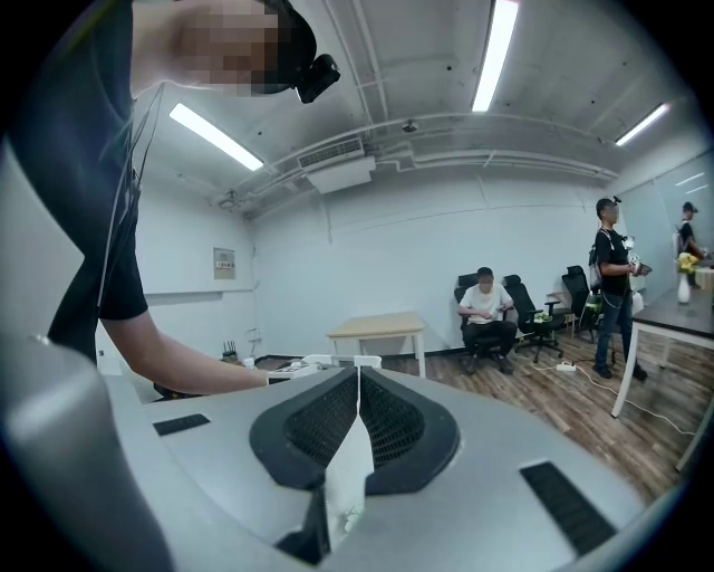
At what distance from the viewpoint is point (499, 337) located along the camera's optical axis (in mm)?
1550

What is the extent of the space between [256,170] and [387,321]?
2.887 metres

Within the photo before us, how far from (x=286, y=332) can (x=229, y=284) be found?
1.419 m

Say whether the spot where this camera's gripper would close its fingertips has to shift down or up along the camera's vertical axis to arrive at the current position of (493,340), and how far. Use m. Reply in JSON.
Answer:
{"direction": "down", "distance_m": 0.595}

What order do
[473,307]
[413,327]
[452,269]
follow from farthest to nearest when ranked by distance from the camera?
[452,269] → [473,307] → [413,327]

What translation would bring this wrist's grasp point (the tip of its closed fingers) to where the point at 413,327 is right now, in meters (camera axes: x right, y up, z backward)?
(0.546, -0.377, -1.448)

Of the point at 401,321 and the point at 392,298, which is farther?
the point at 392,298

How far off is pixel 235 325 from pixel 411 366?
3.124 m

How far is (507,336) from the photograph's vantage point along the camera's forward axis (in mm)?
1474

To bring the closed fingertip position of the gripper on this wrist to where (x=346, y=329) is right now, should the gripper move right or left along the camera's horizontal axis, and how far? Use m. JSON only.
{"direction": "left", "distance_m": 0.120}

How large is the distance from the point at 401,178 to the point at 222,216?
11.019ft

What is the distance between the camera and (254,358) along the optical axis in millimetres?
2997

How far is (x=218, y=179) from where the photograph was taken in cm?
214.0

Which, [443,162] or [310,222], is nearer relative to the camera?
[443,162]

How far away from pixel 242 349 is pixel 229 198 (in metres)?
2.788

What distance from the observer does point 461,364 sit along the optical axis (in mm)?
1916

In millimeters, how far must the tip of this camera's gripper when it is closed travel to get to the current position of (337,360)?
445

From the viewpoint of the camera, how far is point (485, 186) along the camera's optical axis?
6.998 ft

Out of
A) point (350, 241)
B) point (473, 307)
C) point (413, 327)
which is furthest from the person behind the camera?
point (350, 241)

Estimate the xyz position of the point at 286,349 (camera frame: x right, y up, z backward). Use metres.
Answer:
(-1.411, -1.305, -3.081)

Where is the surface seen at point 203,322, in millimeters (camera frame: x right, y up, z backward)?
(-2503, -635, -2153)

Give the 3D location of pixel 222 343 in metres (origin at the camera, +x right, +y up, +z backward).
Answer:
(-2.360, -1.055, -2.406)

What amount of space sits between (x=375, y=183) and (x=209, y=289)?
3.350 meters

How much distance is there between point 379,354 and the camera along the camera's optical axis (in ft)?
8.513

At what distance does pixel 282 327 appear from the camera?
3093 millimetres

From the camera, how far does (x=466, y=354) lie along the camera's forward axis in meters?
2.111

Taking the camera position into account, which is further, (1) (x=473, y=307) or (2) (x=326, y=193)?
(2) (x=326, y=193)
